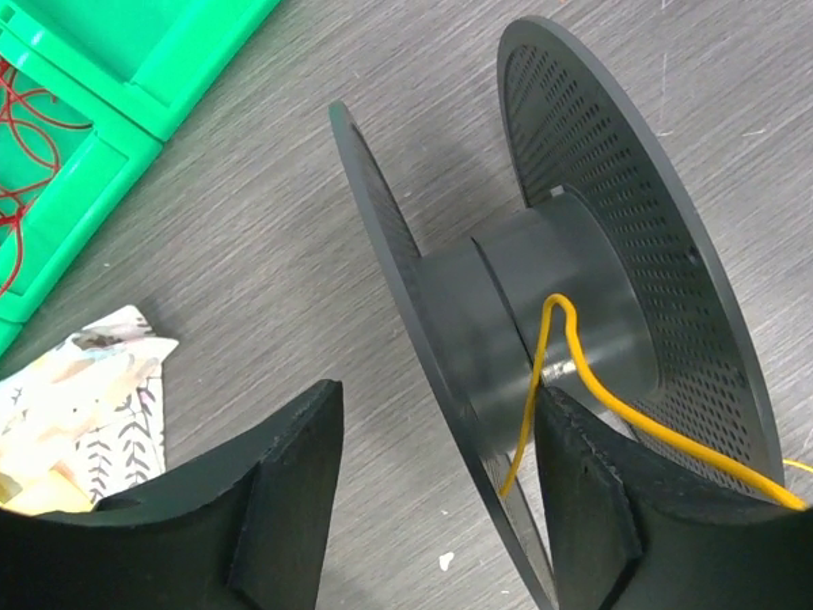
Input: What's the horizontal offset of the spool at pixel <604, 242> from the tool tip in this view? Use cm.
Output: From here, 5.2 cm right.
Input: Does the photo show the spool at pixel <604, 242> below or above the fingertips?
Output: In the photo, the spool at pixel <604, 242> is above the fingertips.
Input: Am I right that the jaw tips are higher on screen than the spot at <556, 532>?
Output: Yes.
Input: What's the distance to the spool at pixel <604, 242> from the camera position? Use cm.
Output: Depth: 18.4 cm.
